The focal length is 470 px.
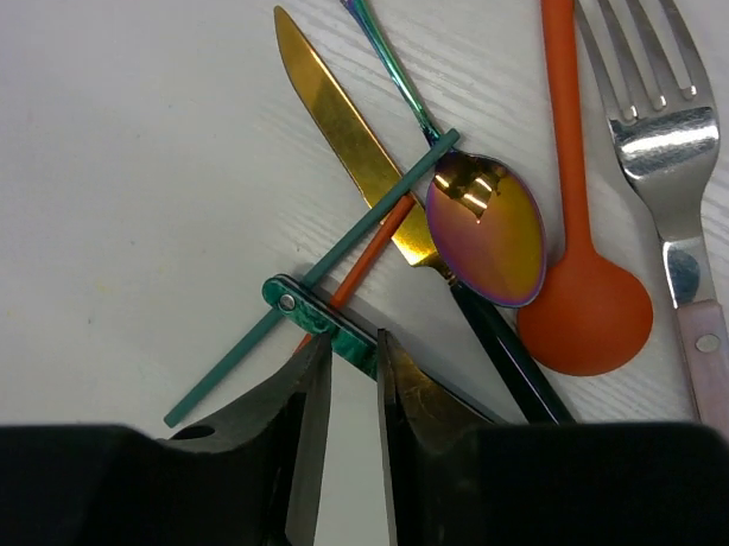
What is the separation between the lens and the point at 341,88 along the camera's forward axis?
0.532 feet

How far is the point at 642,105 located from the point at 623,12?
0.027 metres

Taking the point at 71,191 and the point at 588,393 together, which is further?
the point at 71,191

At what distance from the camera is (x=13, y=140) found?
22.3cm

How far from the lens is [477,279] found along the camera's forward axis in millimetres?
145

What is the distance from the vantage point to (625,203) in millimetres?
143

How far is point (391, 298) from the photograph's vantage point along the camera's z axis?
17.7 cm

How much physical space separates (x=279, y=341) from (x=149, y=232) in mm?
77

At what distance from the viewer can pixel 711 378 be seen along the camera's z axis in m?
0.143

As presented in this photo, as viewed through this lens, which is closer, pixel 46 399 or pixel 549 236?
pixel 549 236

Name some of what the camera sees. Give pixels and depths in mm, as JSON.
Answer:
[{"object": "orange spoon", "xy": [582, 313], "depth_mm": 144}, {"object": "gold knife", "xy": [346, 134], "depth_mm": 165}, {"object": "green-handled utensil", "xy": [302, 310], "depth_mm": 176}, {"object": "silver fork", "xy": [659, 124], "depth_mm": 130}, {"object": "orange stick", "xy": [374, 247], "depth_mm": 169}, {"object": "teal stick", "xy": [309, 277], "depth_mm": 182}]

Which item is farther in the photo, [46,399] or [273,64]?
[46,399]

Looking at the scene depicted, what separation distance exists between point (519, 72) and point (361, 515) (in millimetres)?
188

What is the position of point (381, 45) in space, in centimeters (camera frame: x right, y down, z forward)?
(0.6, -7.4, 15.2)

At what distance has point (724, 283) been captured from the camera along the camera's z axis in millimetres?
139

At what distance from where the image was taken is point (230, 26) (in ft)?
0.567

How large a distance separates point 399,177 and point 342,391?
0.296 ft

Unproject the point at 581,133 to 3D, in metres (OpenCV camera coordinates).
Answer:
(0.064, -0.041, 0.137)
